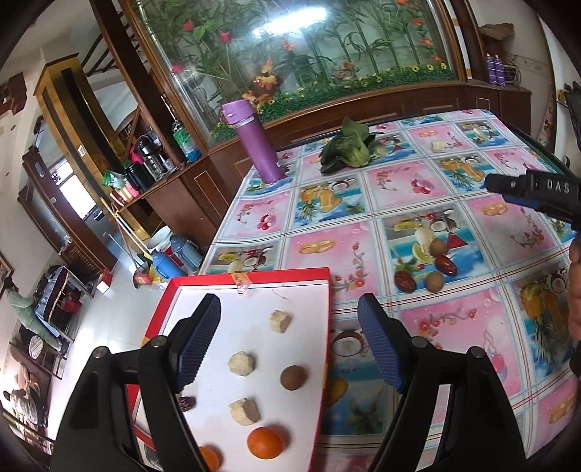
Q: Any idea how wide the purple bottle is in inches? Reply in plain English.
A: Approximately 2.3 inches.
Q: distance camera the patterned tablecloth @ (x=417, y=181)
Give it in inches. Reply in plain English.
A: Maybe 13.2 inches.
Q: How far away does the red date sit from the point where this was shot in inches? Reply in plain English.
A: About 7.2 inches from the camera.
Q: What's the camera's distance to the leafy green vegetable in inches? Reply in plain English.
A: Estimated at 15.6 inches.
